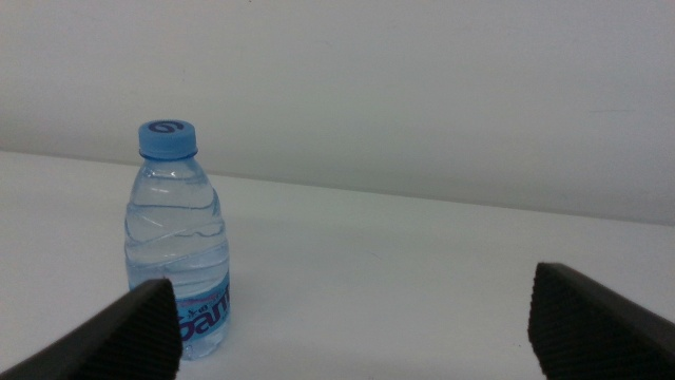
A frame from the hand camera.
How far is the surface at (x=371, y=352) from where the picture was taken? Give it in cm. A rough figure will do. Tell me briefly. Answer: 36 centimetres or so.
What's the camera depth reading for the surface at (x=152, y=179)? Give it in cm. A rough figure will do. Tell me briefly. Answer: It's about 28 centimetres away.
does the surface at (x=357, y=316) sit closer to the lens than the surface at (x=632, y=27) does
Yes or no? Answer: Yes
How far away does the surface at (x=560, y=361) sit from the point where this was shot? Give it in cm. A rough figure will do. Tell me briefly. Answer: 10 centimetres from the camera.
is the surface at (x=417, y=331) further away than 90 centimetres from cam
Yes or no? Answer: No
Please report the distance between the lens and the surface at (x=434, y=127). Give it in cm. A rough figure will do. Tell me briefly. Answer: That's 60 centimetres.
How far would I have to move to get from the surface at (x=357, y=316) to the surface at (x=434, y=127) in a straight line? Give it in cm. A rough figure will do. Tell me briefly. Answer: About 30 centimetres.
